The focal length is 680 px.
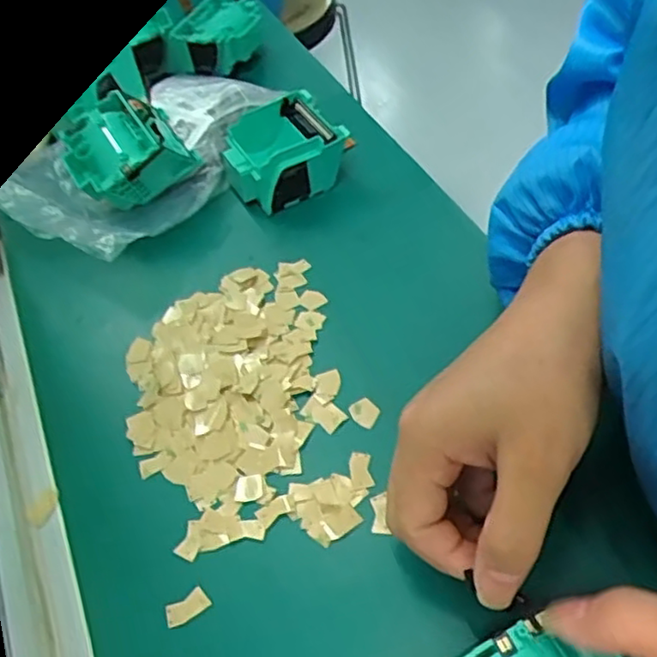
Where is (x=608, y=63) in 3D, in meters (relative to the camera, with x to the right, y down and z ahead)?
(0.142, -0.135, 0.343)

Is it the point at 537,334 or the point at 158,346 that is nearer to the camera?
the point at 537,334

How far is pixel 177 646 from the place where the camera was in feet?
1.012

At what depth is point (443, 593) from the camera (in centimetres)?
31.3

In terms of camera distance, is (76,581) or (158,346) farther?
(158,346)

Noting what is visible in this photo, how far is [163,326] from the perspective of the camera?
421 millimetres

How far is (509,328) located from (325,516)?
5.18 inches

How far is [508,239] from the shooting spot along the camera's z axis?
1.132ft

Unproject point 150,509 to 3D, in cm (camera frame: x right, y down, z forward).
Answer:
(-9.3, 9.5, 35.3)

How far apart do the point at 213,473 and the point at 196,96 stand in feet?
0.944

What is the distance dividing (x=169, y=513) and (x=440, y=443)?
0.519ft

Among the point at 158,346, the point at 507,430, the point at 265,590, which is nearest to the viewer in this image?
the point at 507,430

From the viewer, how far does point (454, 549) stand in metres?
0.278

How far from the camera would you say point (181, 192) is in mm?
478

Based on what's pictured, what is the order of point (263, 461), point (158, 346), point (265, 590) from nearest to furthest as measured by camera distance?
point (265, 590) < point (263, 461) < point (158, 346)

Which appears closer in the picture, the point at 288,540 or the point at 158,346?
the point at 288,540

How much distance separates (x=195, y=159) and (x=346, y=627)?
321 mm

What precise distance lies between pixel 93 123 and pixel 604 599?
42.0 centimetres

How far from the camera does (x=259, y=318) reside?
0.416 m

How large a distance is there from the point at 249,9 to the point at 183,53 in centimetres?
6.5

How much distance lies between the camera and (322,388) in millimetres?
383

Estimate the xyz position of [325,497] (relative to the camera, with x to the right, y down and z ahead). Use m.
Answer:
(-0.002, 0.085, 0.341)

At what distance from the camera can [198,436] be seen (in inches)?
14.49
